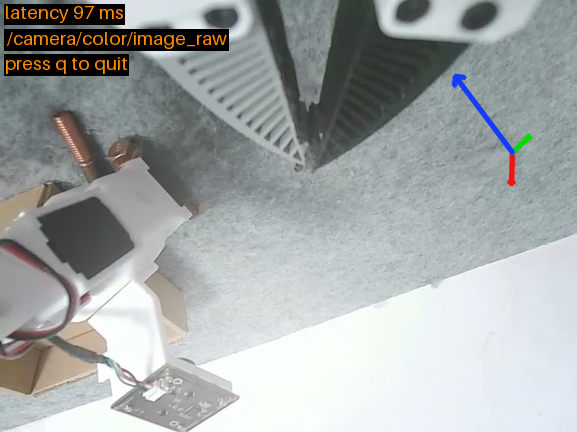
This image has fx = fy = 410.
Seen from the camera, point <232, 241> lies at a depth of 12.5 inches.
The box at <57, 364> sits 13.8 inches from the camera.
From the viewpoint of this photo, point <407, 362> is 15.8 inches away.
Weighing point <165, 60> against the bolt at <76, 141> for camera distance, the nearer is point <165, 60>.
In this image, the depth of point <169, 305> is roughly 12.5 inches.
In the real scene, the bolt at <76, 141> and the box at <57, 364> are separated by 9.1 inches, point to point.
